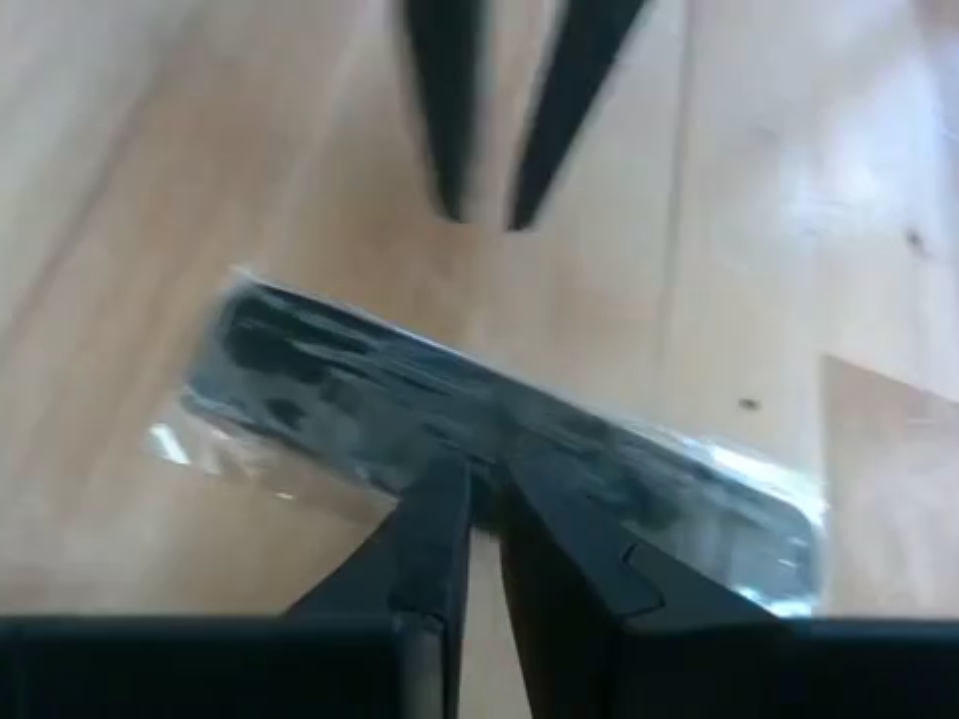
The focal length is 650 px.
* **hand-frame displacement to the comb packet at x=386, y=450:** 1.8 centimeters left; 0.0 centimeters up; 0.9 centimeters forward
